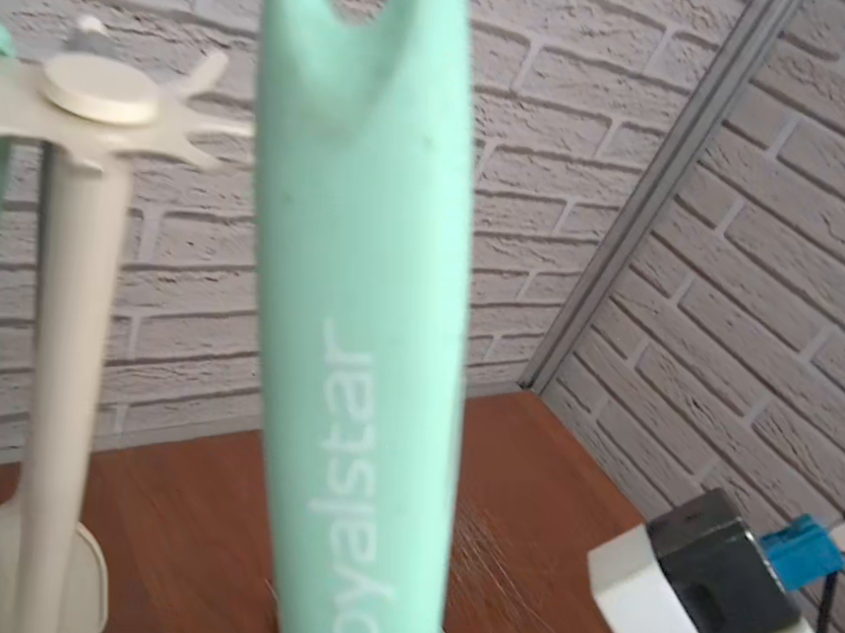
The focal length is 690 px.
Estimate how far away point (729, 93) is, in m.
0.725
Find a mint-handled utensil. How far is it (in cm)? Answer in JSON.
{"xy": [360, 90], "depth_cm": 4.7}
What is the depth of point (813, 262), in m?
0.689
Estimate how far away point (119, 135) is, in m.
0.155
